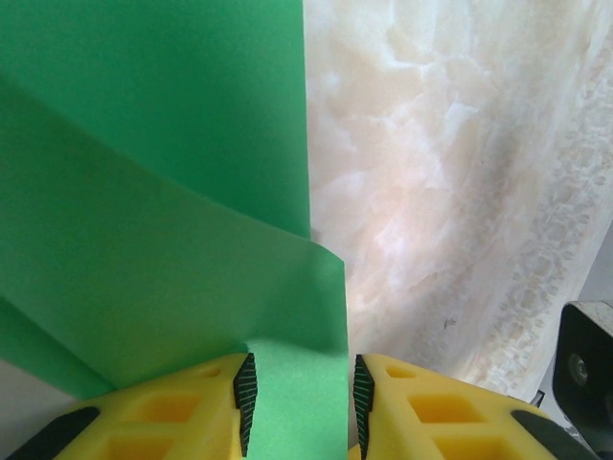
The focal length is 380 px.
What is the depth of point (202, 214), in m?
0.07
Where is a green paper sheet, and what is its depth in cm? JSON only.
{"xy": [146, 277], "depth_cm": 6.7}
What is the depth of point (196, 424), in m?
0.06
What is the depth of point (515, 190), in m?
0.19
